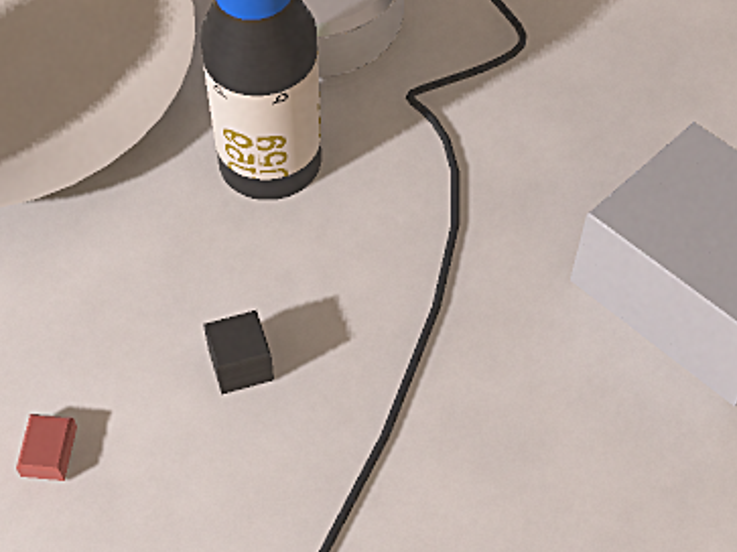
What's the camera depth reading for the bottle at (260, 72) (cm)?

about 50 cm

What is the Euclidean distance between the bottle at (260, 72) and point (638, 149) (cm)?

about 18 cm

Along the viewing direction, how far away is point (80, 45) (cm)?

about 61 cm

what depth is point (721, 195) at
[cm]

about 51 cm

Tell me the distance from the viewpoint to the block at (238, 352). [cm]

about 50 cm

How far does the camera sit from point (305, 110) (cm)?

about 53 cm

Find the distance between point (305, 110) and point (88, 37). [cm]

about 15 cm

